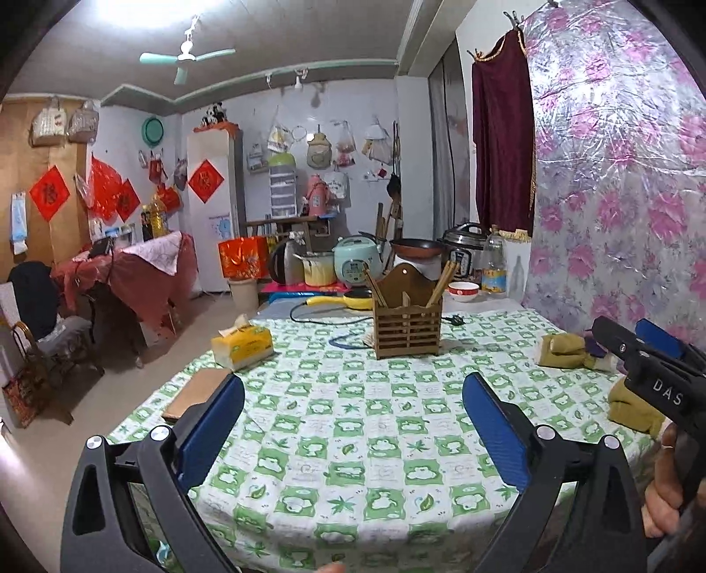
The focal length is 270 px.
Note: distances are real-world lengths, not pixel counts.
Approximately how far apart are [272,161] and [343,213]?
88.8 centimetres

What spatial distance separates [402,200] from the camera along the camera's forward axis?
2.406 m

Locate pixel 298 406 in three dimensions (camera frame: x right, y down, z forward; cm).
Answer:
(-9.3, 17.5, 41.7)

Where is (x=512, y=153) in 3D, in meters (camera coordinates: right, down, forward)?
(0.674, -0.630, 0.893)

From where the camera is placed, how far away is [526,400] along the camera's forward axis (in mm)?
374

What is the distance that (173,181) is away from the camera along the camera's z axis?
2.346 m

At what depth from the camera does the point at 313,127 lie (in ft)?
7.588

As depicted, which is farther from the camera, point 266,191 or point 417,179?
point 266,191

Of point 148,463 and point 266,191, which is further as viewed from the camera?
point 266,191

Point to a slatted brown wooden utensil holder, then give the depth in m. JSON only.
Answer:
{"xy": [406, 329], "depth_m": 0.565}

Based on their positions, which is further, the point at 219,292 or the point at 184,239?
the point at 219,292

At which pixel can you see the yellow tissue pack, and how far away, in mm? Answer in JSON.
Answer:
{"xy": [242, 346], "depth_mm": 528}

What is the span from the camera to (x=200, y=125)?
222.5cm

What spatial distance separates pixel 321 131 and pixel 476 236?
204.1cm

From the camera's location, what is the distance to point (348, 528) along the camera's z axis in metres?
0.203

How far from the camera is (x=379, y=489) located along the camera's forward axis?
0.824 feet

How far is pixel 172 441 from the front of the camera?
0.061 m

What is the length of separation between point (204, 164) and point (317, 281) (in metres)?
1.991

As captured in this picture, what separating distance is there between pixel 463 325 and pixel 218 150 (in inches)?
102.16
